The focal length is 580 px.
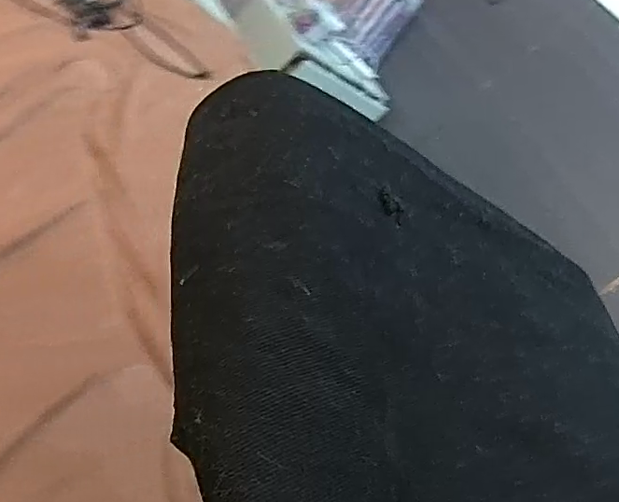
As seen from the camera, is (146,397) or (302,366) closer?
(302,366)

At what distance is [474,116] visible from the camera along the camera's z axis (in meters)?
1.58

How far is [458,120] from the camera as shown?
160.6 cm

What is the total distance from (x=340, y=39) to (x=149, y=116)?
46.23 inches

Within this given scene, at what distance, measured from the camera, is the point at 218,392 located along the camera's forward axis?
0.10m

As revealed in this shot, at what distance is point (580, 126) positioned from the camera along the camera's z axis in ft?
4.51

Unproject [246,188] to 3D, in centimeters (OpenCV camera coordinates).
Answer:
(-1.5, -1.5, 13.2)

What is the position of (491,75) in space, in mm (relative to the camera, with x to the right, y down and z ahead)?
(520, -539, 1563)

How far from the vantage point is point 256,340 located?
0.355 ft

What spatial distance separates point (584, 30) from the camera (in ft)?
4.61

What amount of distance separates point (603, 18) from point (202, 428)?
1696mm

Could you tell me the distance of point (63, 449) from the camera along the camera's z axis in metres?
0.28

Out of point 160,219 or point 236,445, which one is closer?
point 236,445

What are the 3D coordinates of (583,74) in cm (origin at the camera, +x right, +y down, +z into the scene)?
(73.6, -52.4, 139.1)

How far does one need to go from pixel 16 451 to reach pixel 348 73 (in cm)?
150.6

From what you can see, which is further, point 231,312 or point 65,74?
point 65,74

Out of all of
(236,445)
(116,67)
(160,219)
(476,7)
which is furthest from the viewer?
(476,7)

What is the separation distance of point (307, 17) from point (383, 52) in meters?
0.36

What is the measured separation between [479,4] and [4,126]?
5.205 ft

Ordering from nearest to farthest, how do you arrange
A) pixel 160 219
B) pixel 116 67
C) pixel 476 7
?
pixel 160 219, pixel 116 67, pixel 476 7

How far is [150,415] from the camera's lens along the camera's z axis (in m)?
0.34

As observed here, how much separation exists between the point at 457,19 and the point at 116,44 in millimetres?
1336

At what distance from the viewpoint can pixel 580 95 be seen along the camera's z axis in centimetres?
138.9
